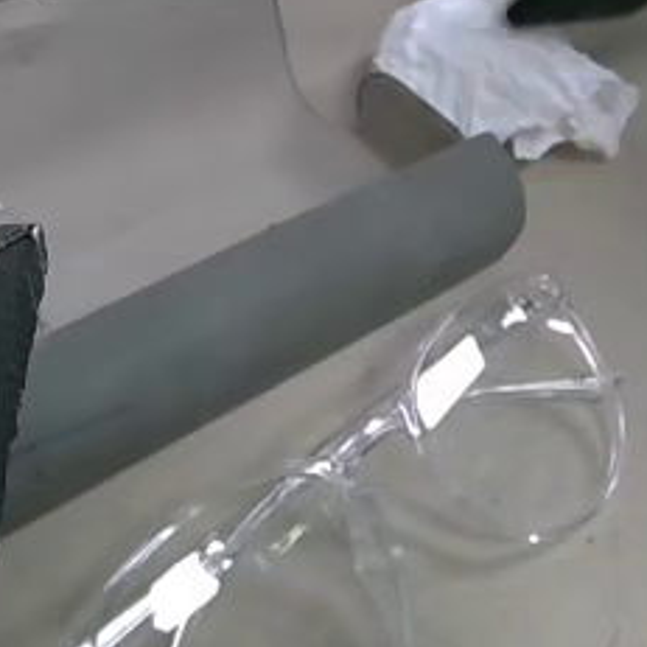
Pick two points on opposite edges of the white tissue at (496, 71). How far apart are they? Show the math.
Physical size ≈ 6.5 cm
Edges: (408, 7), (611, 156)
Apparent size = √((611 − 408)² + (156 − 7)²) = 252 px
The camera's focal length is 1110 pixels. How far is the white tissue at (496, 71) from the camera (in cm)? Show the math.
Depth = focal length × physical size ÷ apparent size = 1110 × 6.5 ÷ 252 = 28.6 cm
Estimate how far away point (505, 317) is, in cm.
24.4
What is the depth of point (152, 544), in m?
0.197
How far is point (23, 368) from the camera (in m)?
0.096
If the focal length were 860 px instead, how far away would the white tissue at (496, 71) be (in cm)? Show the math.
Depth = focal length × physical size ÷ apparent size = 860 × 6.5 ÷ 252 = 22.2 cm
